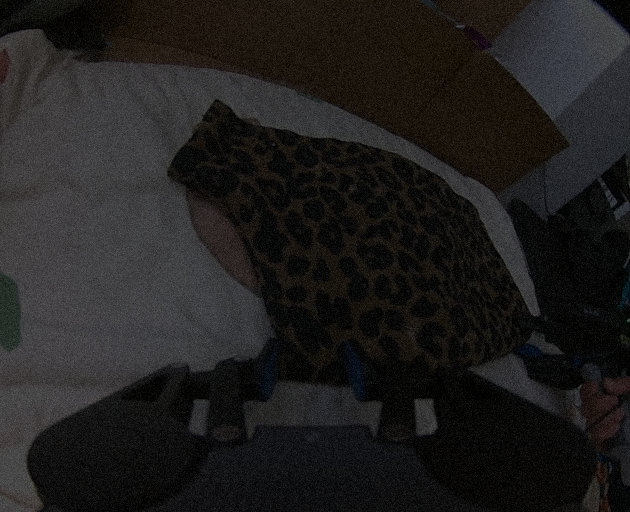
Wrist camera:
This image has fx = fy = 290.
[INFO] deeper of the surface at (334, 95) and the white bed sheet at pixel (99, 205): the surface at (334, 95)
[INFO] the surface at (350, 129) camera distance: 320 millimeters
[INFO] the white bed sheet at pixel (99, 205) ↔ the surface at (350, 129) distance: 287 millimeters
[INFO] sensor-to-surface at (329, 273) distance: 174 millimeters
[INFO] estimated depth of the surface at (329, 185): 205 millimeters
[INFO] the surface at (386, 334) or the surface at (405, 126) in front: the surface at (386, 334)
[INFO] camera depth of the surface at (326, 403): 151 millimeters
